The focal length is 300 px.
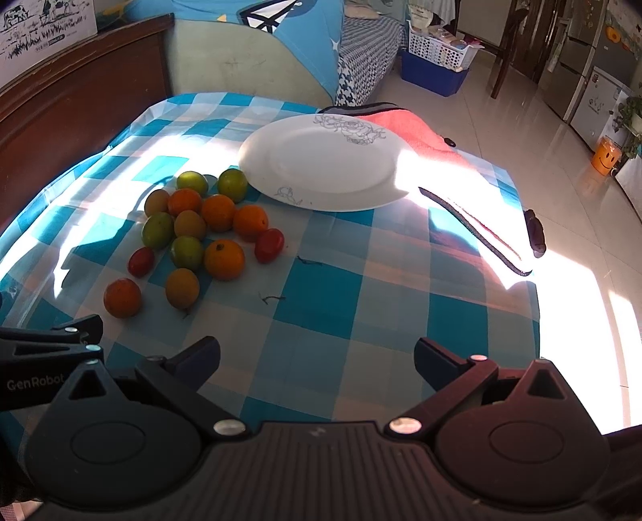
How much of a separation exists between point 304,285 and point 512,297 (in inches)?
7.67

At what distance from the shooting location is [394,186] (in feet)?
0.935

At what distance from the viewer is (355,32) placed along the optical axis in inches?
31.60

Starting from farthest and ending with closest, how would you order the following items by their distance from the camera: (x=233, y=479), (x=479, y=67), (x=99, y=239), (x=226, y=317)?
1. (x=479, y=67)
2. (x=99, y=239)
3. (x=226, y=317)
4. (x=233, y=479)

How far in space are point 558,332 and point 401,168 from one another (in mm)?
679

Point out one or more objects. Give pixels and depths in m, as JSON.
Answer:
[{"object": "blue cover", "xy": [304, 48], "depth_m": 0.359}, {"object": "red cloth", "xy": [421, 136], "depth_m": 0.342}]

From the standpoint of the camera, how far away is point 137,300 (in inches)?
7.58

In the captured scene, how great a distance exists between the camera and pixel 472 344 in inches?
8.16

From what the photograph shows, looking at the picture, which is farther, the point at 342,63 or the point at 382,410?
the point at 342,63

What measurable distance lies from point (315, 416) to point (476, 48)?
187.7 centimetres

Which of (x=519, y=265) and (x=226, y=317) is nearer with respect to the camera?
(x=226, y=317)

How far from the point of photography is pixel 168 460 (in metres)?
0.042

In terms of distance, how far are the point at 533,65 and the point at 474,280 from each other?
4602 mm

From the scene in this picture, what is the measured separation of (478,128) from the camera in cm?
122.0

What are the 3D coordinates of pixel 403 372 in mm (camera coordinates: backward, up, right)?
(-192, -71, 60)

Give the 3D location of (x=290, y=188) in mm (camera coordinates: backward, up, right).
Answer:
(-277, 77, -25)

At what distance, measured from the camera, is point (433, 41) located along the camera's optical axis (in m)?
1.196

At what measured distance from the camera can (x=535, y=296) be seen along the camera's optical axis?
24.0 cm
